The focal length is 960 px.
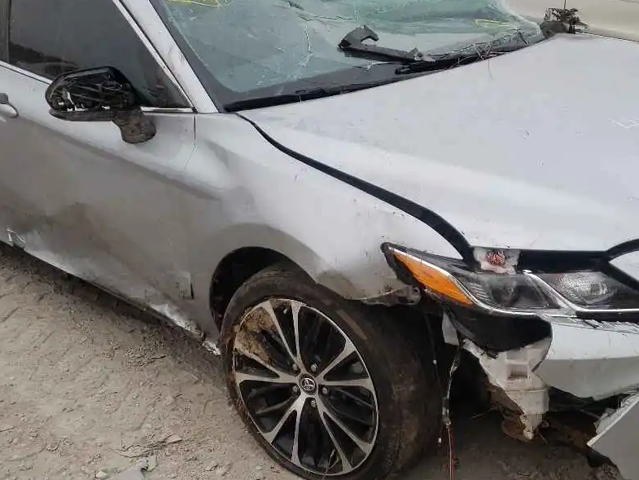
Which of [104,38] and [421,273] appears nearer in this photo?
[421,273]

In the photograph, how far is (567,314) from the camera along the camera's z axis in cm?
234

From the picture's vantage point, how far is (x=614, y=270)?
2.37 meters

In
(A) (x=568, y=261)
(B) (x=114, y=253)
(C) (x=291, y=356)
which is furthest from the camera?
(B) (x=114, y=253)

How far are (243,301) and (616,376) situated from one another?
3.76 ft

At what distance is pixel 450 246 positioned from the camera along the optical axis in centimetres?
242

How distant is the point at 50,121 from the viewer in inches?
137

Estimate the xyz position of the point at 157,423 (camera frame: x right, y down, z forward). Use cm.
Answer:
(-56, 63, 334)

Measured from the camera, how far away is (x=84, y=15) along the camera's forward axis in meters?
3.40

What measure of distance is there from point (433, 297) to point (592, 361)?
0.41 m

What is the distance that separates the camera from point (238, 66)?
124 inches

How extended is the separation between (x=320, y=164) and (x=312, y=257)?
271 mm

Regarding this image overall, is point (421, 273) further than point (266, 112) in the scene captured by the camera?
No

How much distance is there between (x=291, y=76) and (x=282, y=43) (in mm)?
202

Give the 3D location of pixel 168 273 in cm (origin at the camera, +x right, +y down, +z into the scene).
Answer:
(-50, 11, 322)

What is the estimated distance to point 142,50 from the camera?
316cm

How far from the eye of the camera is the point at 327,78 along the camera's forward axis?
3.14m

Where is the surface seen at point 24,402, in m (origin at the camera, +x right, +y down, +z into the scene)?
(-1.08, 0.59, 3.52)

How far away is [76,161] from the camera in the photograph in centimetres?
342

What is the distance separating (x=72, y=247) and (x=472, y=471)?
66.8 inches

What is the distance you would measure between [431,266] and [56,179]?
171cm

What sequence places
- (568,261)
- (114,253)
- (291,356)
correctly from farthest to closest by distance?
(114,253)
(291,356)
(568,261)

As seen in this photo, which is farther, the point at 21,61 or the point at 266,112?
the point at 21,61
